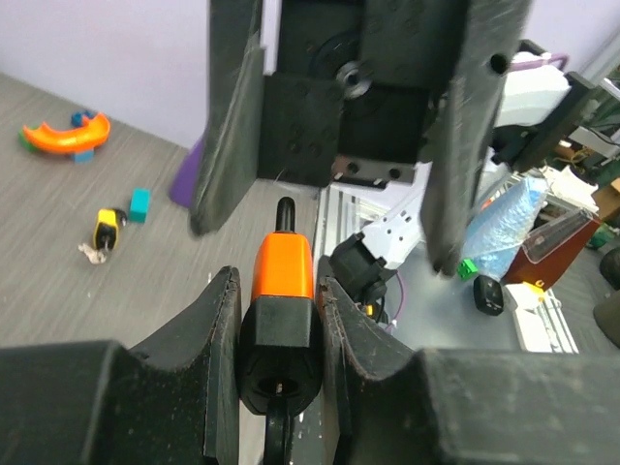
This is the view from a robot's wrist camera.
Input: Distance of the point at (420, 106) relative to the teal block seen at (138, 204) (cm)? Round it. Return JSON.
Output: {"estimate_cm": 54}
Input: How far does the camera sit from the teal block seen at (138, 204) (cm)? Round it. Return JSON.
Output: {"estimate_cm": 63}
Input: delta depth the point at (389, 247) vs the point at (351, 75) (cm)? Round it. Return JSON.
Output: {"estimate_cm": 37}
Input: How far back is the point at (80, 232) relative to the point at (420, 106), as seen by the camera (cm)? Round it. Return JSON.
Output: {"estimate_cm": 39}
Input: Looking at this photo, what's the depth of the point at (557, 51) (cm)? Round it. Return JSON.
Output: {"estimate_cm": 68}
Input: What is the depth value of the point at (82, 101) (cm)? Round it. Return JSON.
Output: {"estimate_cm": 80}
